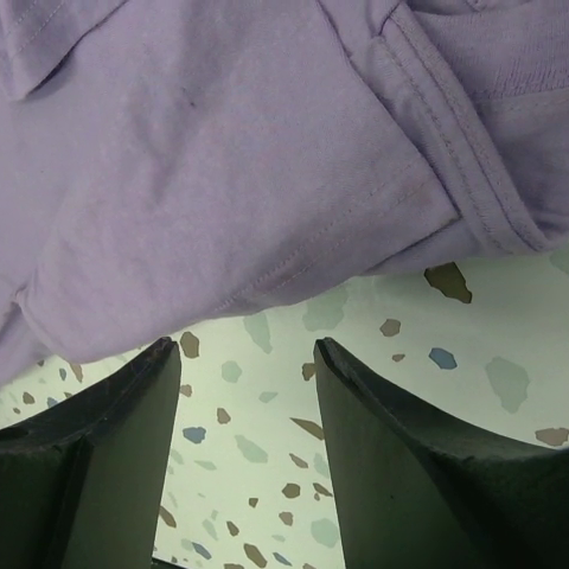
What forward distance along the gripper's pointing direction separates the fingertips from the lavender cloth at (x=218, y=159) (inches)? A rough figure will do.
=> 2 inches
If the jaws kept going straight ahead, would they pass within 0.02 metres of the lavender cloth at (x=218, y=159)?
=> No
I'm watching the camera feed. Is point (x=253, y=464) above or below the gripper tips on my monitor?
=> Below
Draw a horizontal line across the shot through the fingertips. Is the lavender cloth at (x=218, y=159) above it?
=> Yes
